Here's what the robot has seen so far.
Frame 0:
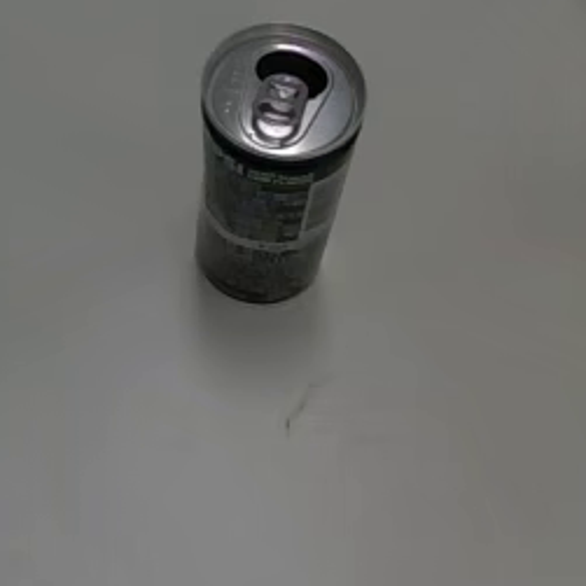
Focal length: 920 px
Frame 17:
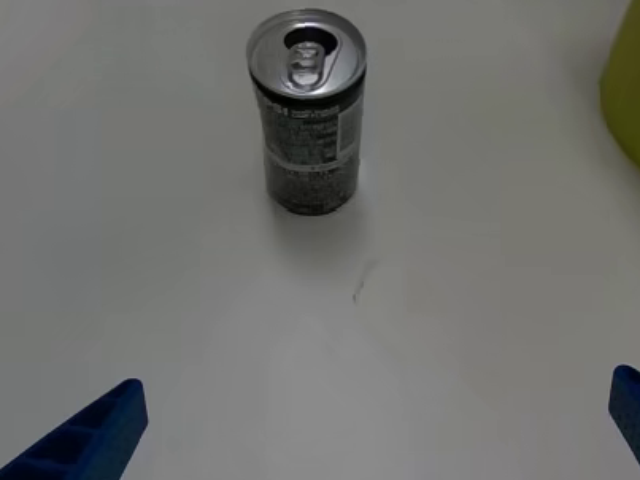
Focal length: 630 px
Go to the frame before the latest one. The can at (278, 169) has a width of 4.6 cm.
